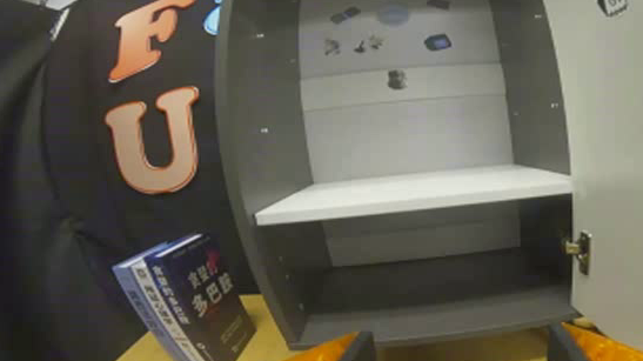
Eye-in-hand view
Query: depth from camera for the tall grey cabinet at column 399, row 120
A) 0.67 metres
B) 0.39 metres
Result: A
Query: Report the depth value at the spot at pixel column 280, row 134.
A) 0.57 metres
B) 0.06 metres
C) 0.13 metres
D) 0.27 metres
Result: A
Query: From this vantage point, how far off is the spot at pixel column 140, row 121?
A) 0.53 metres
B) 0.94 metres
Result: B
Query: What's the camera depth reading for the spot at pixel column 161, row 224?
A) 0.55 metres
B) 0.98 metres
C) 3.03 metres
D) 1.72 metres
Result: B
Query: By what amount is the spot at pixel column 198, row 198 deeper than the spot at pixel column 314, row 164?
A) 0.07 metres
B) 0.23 metres
C) 0.13 metres
Result: B
Query: Which has the lower depth value, the spot at pixel column 325, row 314 or the spot at pixel column 404, row 115?
A) the spot at pixel column 325, row 314
B) the spot at pixel column 404, row 115
Result: A
